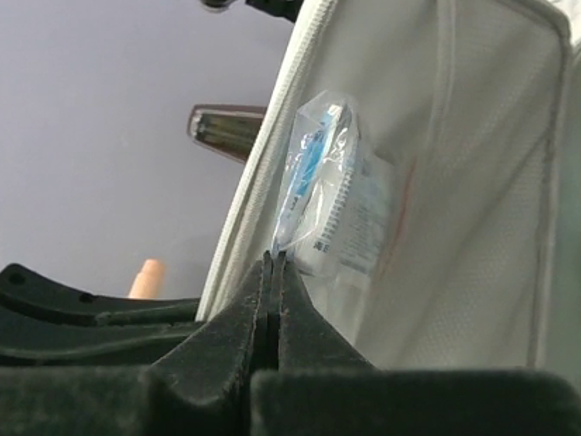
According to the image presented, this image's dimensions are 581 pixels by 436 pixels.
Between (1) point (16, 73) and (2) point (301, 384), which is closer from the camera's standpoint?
(2) point (301, 384)

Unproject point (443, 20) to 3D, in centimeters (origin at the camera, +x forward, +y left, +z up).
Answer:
(22.3, -6.3, 8.1)

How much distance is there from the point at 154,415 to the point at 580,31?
48.3 cm

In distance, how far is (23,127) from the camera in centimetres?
64.6

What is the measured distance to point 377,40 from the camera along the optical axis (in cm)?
19.9

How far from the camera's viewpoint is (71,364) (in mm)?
214

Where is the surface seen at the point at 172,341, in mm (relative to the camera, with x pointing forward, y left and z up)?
(221, 47, -49)

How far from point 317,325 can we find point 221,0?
489mm

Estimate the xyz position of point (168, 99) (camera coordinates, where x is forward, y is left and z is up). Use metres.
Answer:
(0.711, 0.158, 0.154)

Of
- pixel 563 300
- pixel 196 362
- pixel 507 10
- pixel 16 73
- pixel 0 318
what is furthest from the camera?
pixel 16 73

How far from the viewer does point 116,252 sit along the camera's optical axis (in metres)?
0.721

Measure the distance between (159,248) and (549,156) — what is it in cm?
53.6

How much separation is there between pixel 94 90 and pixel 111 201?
0.139 m

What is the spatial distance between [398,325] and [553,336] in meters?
0.149

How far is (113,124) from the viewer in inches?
27.10

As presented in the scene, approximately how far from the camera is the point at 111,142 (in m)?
0.692

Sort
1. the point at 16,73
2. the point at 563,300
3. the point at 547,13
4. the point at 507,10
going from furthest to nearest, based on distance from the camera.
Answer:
the point at 16,73, the point at 563,300, the point at 547,13, the point at 507,10

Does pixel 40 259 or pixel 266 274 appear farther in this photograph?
pixel 40 259

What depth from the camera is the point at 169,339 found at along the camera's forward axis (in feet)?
0.725

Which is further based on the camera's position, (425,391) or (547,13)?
(547,13)

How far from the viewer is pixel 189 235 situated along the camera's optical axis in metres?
0.757

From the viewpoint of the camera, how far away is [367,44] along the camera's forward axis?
19.6 cm

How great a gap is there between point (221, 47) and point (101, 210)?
26.4 centimetres
